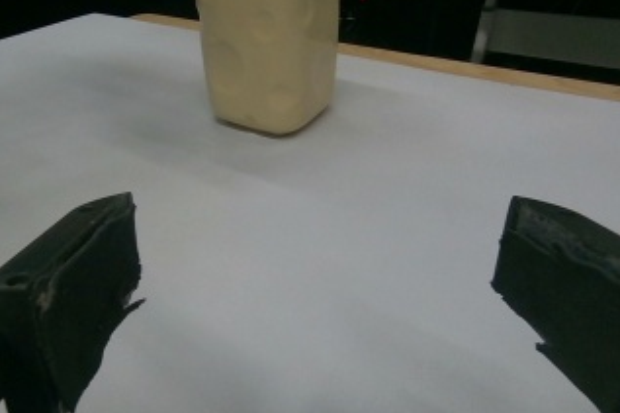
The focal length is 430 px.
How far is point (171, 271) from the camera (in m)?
0.213
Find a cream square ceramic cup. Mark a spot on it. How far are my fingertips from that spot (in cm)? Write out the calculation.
Where the fingertips would meet: pixel (306, 218), depth ≈ 11.2 cm
Cream square ceramic cup: pixel (266, 0), depth ≈ 25.7 cm
Ahead = object depth - fingertip depth = 25.7 - 11.2 = 14.5 cm
Right of the fingertips ≈ -1.3 cm
Down from the fingertips ≈ -12.3 cm
Straight-line distance = sqrt(ahead^2 + right^2 + down^2) = sqrt(14.5^2 + (-1.3)^2 + (-12.3)^2) = 19.1 cm
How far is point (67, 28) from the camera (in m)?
0.598
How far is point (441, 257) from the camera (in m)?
0.213
